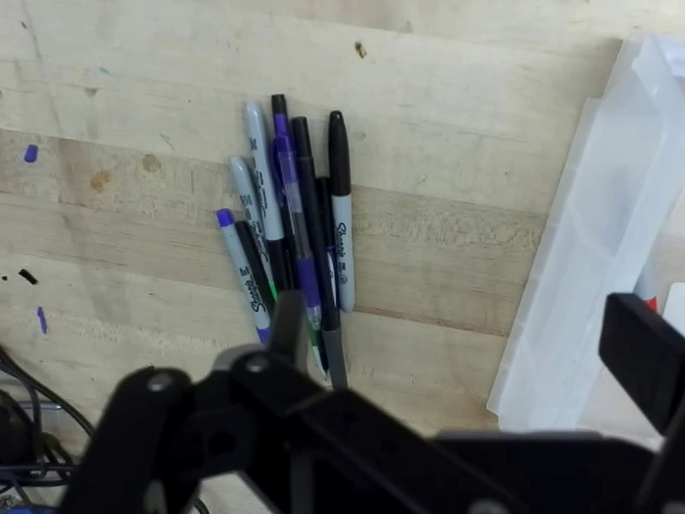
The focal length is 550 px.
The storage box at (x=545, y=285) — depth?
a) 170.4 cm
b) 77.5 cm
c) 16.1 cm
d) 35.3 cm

d

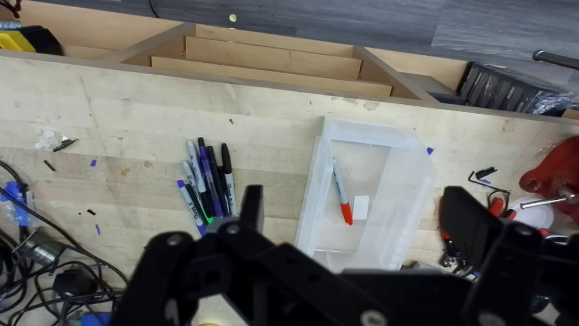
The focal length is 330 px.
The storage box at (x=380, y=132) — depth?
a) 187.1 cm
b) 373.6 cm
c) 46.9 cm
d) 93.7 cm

c

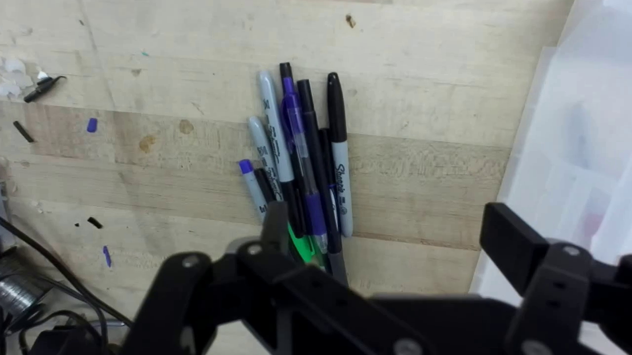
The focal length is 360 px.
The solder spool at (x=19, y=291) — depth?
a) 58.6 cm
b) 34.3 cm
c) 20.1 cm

b

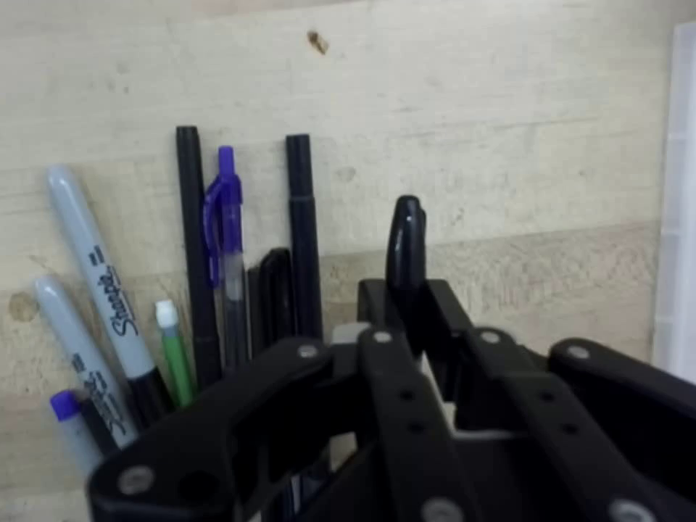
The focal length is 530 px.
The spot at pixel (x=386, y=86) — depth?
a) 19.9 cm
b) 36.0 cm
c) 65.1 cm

a

